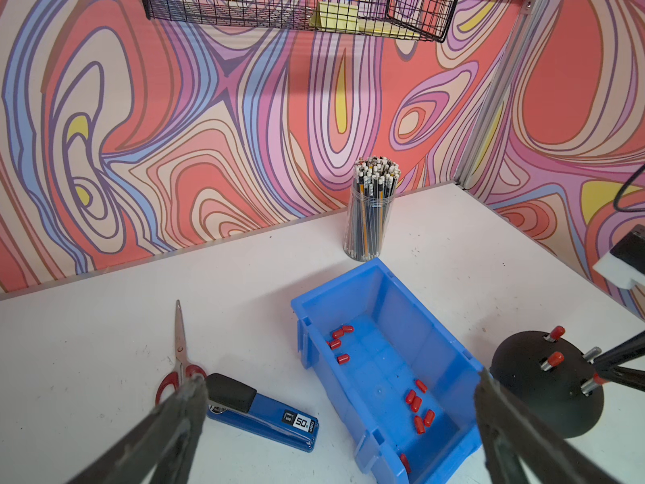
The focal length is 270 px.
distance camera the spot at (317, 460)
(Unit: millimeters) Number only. 333
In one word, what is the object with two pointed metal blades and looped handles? Scissors
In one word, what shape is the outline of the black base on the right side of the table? Round
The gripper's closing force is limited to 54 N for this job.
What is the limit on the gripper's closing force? The gripper's closing force is limited to 54 N.
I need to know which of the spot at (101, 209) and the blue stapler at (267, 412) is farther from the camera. spot at (101, 209)
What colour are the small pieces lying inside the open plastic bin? Red
